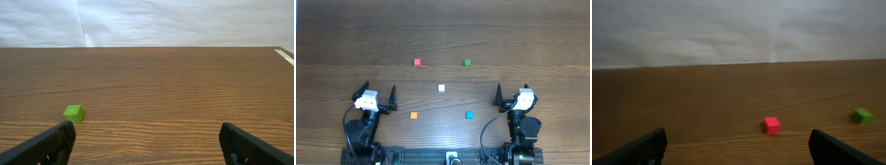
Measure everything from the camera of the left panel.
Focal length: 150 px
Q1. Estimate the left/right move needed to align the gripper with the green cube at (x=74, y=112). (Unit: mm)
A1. 143 to the left

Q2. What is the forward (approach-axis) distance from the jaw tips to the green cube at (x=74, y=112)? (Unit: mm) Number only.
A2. 153

